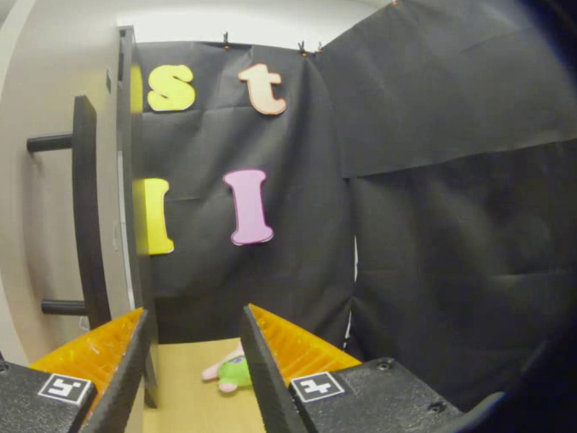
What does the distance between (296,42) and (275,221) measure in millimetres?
1004

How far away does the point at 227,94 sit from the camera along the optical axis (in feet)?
3.322

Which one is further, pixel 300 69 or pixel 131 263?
pixel 300 69

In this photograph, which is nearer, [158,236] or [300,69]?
[158,236]

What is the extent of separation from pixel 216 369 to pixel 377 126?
104.7 cm

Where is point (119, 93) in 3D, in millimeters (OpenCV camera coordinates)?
(-281, -255, 372)

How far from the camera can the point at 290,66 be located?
3.608 ft

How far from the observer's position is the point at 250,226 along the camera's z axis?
101.5 cm

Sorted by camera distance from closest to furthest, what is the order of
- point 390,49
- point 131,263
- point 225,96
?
point 131,263 < point 390,49 < point 225,96

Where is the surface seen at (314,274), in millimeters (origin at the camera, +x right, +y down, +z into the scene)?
(116, 269, 1120)

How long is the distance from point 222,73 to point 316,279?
3.470 feet

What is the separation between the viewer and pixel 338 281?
1.154 meters

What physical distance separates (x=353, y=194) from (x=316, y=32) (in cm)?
97.5

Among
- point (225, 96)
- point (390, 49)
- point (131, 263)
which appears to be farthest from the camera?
point (225, 96)

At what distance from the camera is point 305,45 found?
1.148 meters

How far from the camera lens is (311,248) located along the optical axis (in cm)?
110.9

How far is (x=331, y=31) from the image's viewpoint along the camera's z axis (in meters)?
1.198

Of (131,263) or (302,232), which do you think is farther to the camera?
(302,232)

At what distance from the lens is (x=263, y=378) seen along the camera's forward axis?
9.3 cm

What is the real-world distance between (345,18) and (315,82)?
0.767 m

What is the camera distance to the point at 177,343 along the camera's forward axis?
0.947m

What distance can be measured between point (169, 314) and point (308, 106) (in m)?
1.128

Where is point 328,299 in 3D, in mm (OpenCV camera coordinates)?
(195, 400, 1150)
